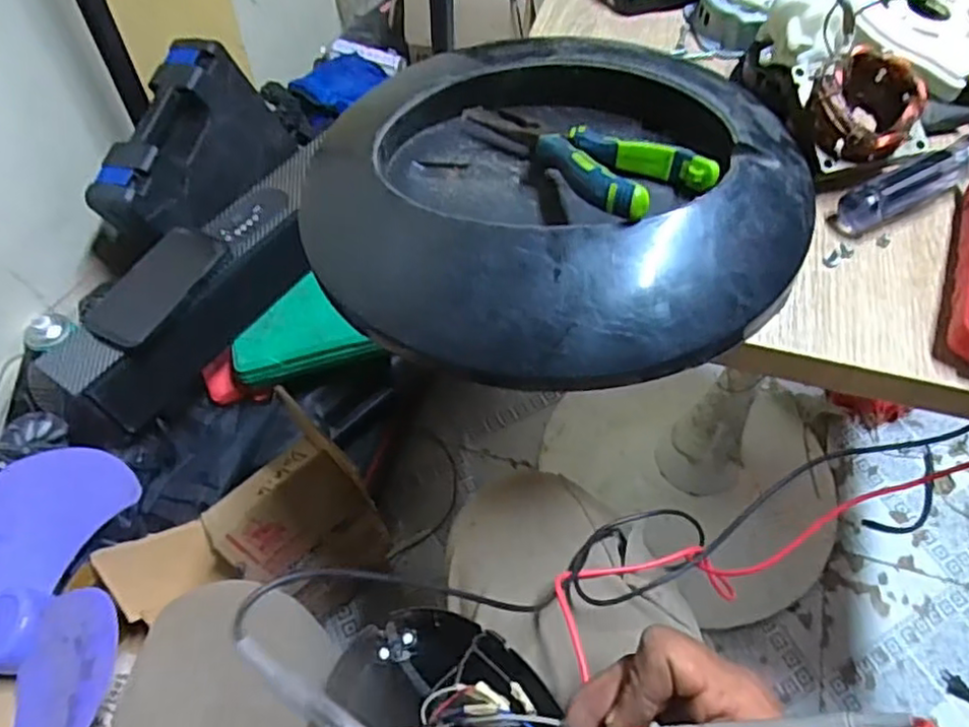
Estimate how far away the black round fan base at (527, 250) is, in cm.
39.9
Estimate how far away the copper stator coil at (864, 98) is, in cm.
41.8
